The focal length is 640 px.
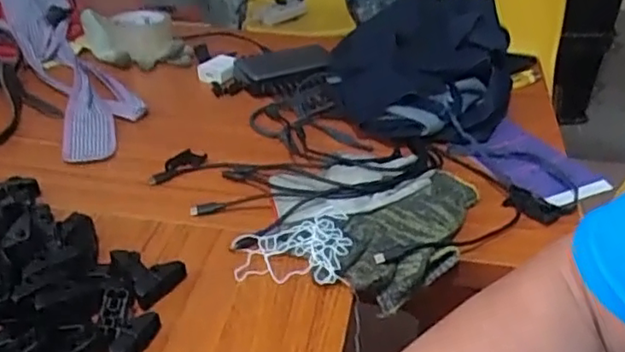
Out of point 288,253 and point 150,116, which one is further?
point 150,116

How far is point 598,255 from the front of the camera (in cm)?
33.4

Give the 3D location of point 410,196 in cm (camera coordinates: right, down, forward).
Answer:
(9.2, 1.9, 59.5)

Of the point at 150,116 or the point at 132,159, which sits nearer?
the point at 132,159

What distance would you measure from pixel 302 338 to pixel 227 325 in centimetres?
5.8

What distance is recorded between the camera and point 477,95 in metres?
0.780

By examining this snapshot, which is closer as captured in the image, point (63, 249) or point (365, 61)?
point (63, 249)

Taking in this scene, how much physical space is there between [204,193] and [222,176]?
3.1cm

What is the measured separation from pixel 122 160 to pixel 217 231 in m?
0.166

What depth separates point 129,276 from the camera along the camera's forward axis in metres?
0.496

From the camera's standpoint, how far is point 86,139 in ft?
2.238

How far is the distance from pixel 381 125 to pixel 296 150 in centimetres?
10.2

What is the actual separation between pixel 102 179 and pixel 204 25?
1.576 meters

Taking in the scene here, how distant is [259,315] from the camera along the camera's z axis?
1.616 feet

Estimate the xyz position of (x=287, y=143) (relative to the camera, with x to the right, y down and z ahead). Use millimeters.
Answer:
(-28, -36, 718)

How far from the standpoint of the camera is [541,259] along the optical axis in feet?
1.255

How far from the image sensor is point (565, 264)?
1.207 ft

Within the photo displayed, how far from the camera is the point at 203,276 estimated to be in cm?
52.9

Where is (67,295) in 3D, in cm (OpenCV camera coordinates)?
(-17.8, 8.6, 46.1)

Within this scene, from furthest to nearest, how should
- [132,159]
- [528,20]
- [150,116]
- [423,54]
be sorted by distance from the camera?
[528,20], [423,54], [150,116], [132,159]

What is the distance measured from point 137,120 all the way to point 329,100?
22.9 cm

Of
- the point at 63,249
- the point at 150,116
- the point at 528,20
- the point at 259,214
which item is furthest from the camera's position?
the point at 528,20

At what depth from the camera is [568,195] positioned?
2.087 ft
